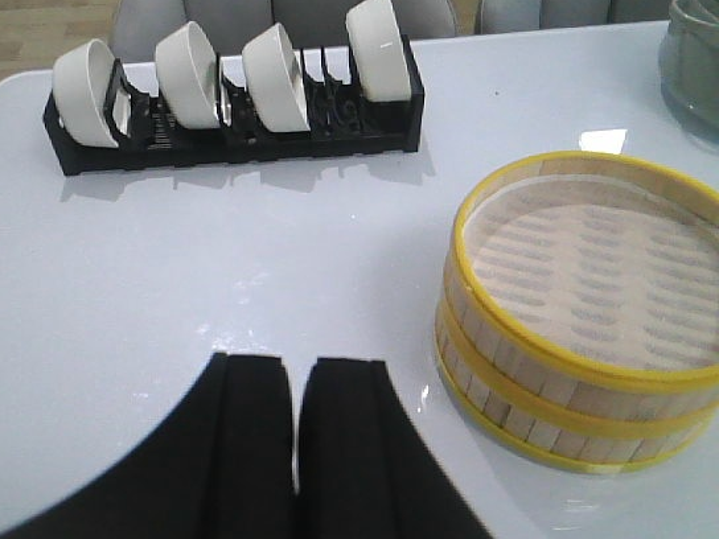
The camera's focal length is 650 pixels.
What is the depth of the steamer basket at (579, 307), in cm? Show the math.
Physical span ~ 24.5 cm
Edge pixels: (577, 152), (577, 469)
Apparent span = 469 - 152 = 317 px
Distance from the camera = focal length * physical span / apparent span = 650 * 24.5 / 317 = 50.2 cm
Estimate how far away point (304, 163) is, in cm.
73.0
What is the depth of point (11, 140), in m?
0.779
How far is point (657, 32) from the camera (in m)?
0.871
